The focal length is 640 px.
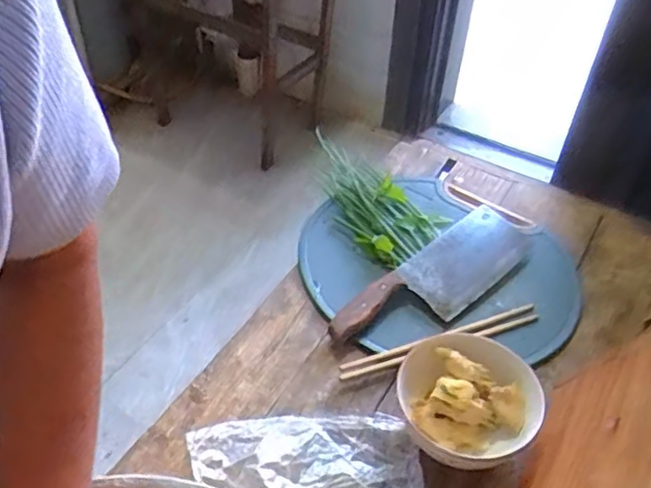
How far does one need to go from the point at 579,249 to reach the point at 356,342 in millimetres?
354

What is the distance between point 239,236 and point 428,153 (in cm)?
76.5

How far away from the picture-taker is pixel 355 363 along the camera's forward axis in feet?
2.307

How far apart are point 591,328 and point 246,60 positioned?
1.420 metres

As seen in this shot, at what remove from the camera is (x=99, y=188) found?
0.362m

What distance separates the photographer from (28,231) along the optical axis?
0.325 meters

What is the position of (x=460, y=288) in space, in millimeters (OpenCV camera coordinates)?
(163, 54, 770)

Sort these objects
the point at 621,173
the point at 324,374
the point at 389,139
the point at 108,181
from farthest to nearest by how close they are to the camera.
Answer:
the point at 389,139 > the point at 621,173 > the point at 324,374 > the point at 108,181

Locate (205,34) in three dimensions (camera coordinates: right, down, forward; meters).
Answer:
(-0.364, -0.639, 1.931)

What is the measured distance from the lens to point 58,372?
38.7 cm

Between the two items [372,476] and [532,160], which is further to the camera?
[532,160]

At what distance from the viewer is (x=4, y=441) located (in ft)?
1.261

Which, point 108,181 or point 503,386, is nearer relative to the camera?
point 108,181

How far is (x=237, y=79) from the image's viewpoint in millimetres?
1956

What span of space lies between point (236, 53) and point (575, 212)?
1.285 metres

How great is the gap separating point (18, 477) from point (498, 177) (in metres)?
0.790

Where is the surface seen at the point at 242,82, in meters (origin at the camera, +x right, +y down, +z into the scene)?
(-0.251, -0.490, 1.929)

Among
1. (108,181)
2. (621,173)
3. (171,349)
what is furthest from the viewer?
(171,349)

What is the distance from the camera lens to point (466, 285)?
77.2cm

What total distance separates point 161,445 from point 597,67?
80.6cm

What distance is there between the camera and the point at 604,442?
536 millimetres

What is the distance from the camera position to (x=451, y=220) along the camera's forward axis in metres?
0.859

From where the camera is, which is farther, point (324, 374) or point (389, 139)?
point (389, 139)
